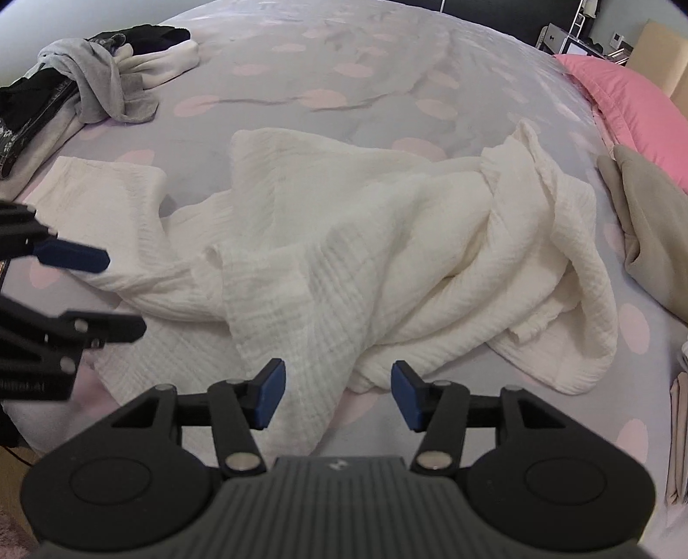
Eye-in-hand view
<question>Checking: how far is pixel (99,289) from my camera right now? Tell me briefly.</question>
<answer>Along the camera's viewing axis, pixel (99,289) is 23.5 centimetres out.</answer>
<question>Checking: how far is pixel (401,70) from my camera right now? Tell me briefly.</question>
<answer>Along the camera's viewing axis, pixel (401,70) is 53.0 centimetres out.</answer>
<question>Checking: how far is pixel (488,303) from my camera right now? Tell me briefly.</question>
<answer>Along the camera's viewing axis, pixel (488,303) is 23.7 centimetres out.</answer>
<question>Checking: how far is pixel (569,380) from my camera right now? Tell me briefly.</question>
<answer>Along the camera's viewing axis, pixel (569,380) is 23.8 centimetres out.</answer>
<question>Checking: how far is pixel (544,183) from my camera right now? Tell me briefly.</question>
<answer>Along the camera's viewing axis, pixel (544,183) is 24.4 centimetres out.</answer>
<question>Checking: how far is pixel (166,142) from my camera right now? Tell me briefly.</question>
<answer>Along the camera's viewing axis, pixel (166,142) is 35.1 centimetres out.</answer>
